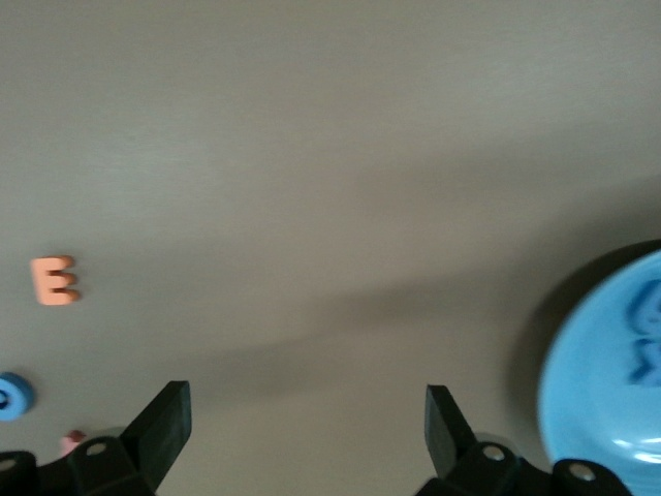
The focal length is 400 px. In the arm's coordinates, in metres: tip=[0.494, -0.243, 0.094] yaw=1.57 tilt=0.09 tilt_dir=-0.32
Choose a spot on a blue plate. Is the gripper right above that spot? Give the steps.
Blue plate: at (600, 386)
Going straight down, the gripper lands at: (322, 319)
Gap right in the picture ~ 0.184 m
Gap up in the picture ~ -0.048 m
Picture right, in the arm's axes = (cos(yaw), sin(yaw)) = (cos(1.57), sin(1.57)) = (0.001, 1.000)
Picture up, in the arm's axes = (-sin(yaw), cos(yaw)) = (-1.000, 0.001)
Move = gap right * picture right + gap up * picture up = 0.184 * (0.001, 1.000) + (-0.048) * (-1.000, 0.001) = (0.048, 0.184) m
New position = tip + move = (0.494, -0.243) + (0.048, 0.184) = (0.542, -0.059) m
Distance to move = sqrt(0.048**2 + 0.184**2) = 0.190 m
Lined up (within 0.02 m)? 0.190 >= 0.02, so no
